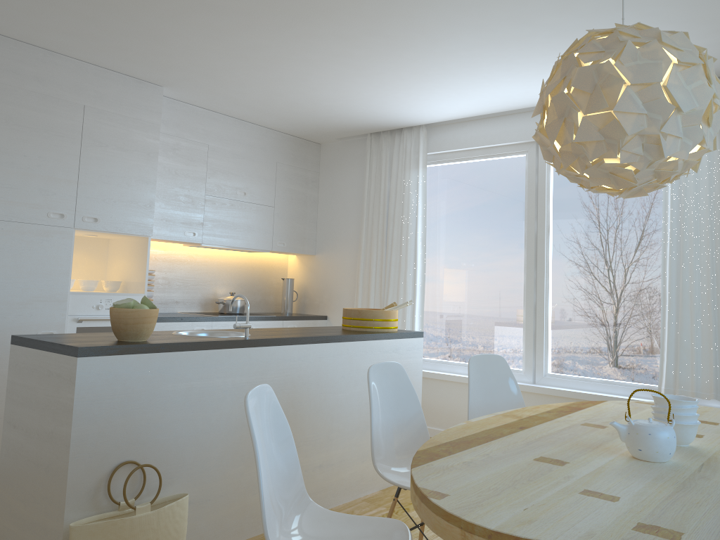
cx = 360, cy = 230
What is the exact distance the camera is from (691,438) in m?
2.10

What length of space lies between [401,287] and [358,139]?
62.2 inches

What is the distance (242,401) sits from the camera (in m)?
2.98

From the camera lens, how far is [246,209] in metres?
5.64

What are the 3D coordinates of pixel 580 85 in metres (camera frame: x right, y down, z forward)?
(0.74, -0.49, 2.10)

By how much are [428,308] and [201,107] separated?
8.62 ft

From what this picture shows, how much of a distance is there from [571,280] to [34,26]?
404 cm

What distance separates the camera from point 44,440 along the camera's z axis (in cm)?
246

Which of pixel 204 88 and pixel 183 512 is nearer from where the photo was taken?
pixel 183 512

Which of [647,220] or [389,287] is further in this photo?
[389,287]

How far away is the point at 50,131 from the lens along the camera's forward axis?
4097 millimetres

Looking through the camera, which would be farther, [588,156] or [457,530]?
[588,156]

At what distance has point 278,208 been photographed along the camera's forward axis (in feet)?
19.5

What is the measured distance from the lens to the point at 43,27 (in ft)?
12.2

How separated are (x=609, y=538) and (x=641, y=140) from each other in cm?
128

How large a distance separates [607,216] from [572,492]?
11.3ft

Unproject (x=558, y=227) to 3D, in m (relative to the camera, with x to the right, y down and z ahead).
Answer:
(1.55, -0.03, 4.86)

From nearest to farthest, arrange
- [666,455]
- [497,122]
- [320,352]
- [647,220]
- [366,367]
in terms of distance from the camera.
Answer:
[666,455] → [320,352] → [366,367] → [647,220] → [497,122]

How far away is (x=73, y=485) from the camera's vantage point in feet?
7.69

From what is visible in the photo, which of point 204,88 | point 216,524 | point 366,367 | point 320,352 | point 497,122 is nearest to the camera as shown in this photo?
point 216,524

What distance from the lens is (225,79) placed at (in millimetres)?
4535

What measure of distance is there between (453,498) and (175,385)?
1.60m

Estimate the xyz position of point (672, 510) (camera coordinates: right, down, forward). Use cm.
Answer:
(73, 65, 146)
